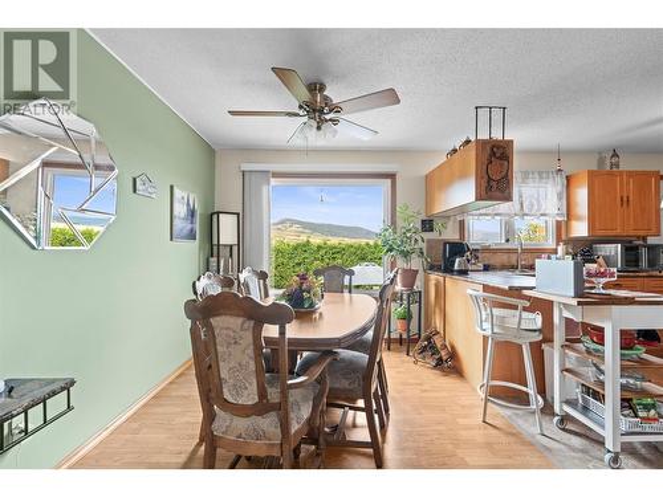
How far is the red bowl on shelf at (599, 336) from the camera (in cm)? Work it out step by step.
Opposite edges: (586, 335), (637, 341)
True span ≈ 28.1 cm
Span in the image = √((637 - 586)² + (341 - 335)²) = 51 px
Focal length ≈ 360 px
Distance from the camera = focal length × true span / span in the image = 360 × 28.1 / 51 = 198.4 cm
